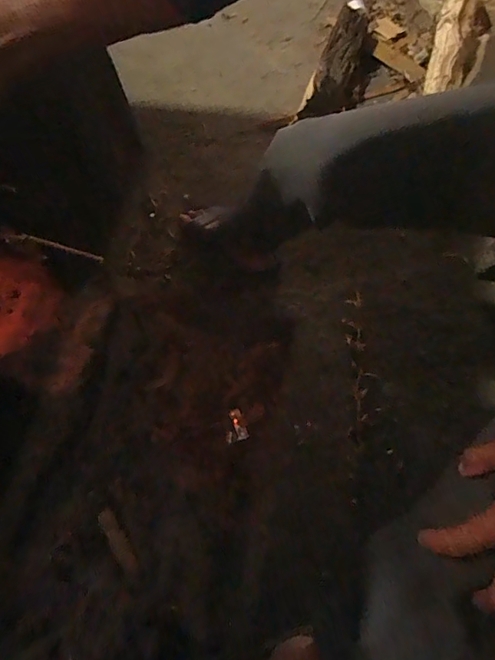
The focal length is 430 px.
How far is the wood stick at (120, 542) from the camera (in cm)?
84.5
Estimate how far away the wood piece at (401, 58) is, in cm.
119.5
